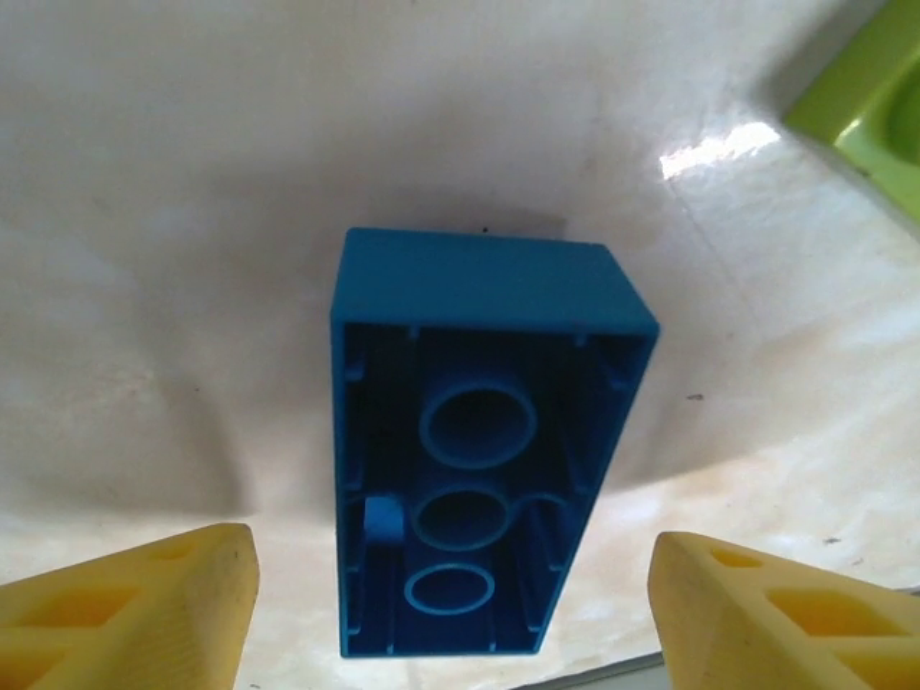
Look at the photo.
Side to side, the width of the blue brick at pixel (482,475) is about 31 mm.
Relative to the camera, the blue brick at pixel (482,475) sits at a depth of 69 mm.
